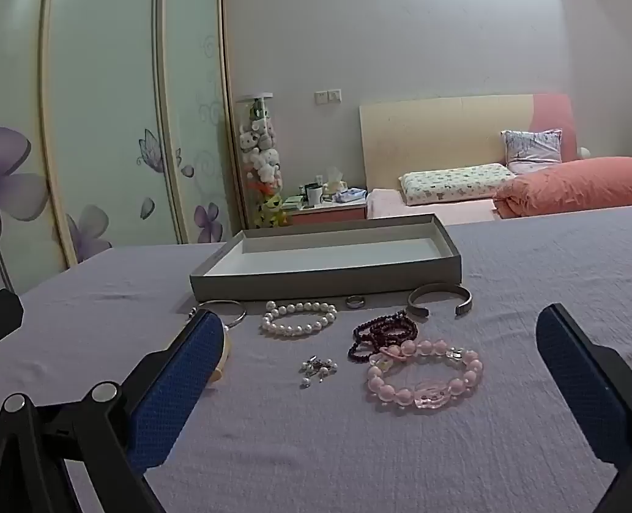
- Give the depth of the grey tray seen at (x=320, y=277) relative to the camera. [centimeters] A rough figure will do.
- That's 42 centimeters.
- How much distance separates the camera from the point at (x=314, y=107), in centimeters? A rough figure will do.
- The depth is 233 centimeters.
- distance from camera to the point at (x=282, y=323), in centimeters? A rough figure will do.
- The depth is 39 centimeters.
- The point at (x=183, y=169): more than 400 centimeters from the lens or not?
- nope
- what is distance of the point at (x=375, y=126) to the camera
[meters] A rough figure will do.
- Close to 2.26 meters.
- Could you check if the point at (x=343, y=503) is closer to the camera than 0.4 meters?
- yep
